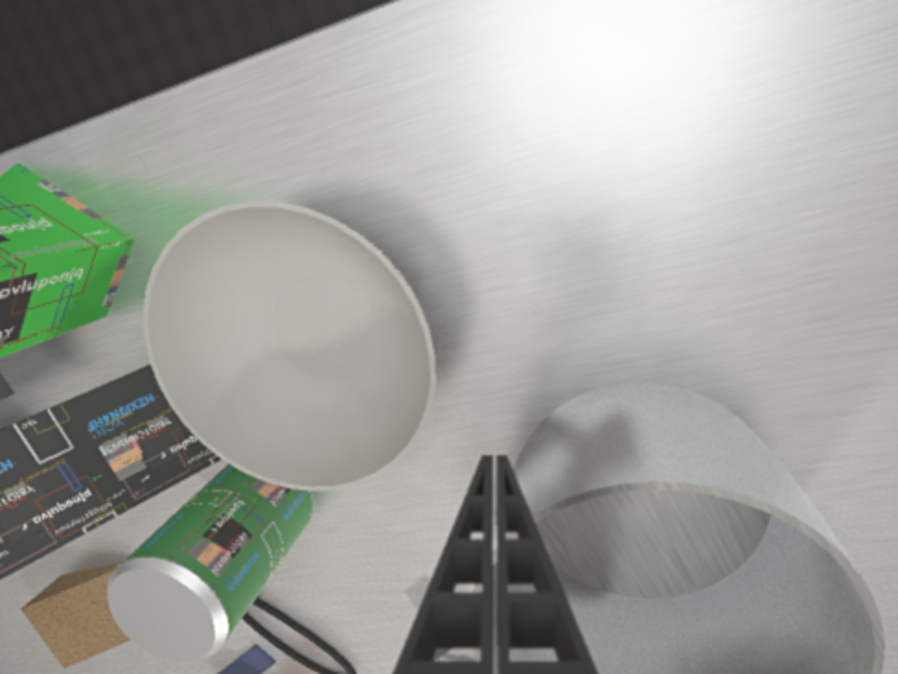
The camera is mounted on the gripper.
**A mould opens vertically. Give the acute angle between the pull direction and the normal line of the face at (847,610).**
89°

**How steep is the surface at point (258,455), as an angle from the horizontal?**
66°

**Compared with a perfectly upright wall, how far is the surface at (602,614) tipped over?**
8°

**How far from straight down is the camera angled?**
25°

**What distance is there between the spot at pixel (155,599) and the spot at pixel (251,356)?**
14 centimetres

